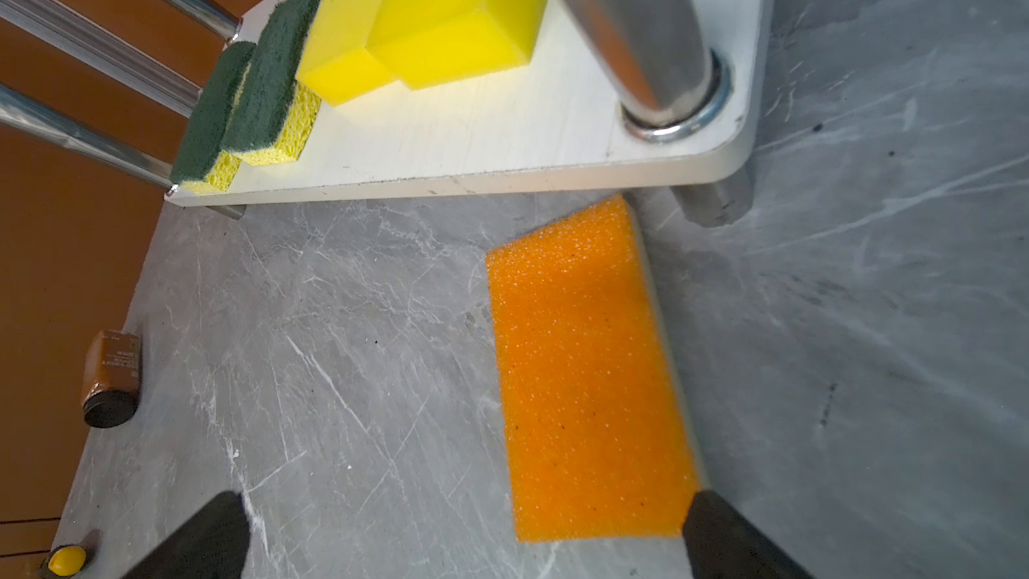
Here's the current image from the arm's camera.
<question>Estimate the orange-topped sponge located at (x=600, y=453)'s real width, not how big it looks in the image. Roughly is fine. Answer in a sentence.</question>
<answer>It's about 7 centimeters across.</answer>
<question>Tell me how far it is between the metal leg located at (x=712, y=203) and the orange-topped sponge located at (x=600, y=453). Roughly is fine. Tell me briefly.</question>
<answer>roughly 9 centimeters</answer>
